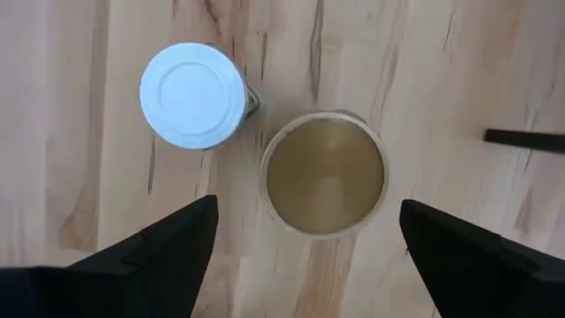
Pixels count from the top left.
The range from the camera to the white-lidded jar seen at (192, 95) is 12 cm.
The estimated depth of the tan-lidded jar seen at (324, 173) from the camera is 13 cm.
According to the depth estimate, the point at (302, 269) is 26 cm from the camera.
